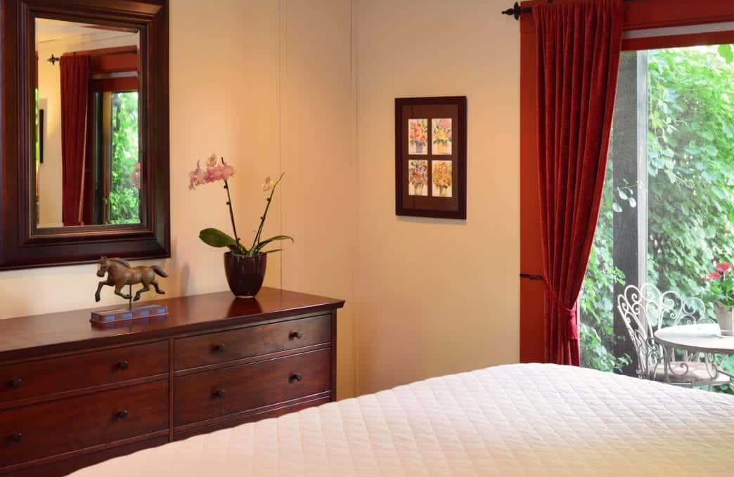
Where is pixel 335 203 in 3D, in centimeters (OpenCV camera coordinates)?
(-17, -18, 481)

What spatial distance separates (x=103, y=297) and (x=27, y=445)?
91 centimetres

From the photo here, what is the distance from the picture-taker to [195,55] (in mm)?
4142

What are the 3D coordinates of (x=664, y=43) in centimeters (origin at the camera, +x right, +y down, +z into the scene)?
(129, -84, 392)

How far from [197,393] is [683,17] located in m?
2.52

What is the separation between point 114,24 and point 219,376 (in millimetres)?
1528

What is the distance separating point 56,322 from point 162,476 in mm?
1610

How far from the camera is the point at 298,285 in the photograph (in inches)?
183

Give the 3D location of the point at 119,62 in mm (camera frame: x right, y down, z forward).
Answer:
(-1048, -747, 3871)

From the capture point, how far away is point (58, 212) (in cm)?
369

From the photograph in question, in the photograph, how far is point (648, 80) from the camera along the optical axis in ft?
13.1

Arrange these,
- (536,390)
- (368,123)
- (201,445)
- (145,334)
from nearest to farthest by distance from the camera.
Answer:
1. (201,445)
2. (536,390)
3. (145,334)
4. (368,123)

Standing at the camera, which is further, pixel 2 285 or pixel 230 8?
pixel 230 8

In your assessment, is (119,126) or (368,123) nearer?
(119,126)

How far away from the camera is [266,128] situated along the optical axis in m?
4.47

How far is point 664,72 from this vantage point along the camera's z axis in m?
3.96

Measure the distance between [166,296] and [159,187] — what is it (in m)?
0.49

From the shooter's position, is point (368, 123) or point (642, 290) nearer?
point (642, 290)

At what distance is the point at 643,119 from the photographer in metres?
4.02

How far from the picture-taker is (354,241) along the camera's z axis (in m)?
4.91

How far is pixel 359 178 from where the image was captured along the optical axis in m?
4.90

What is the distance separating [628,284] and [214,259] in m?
1.89

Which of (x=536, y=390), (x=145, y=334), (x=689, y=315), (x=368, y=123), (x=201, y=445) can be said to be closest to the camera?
(x=201, y=445)
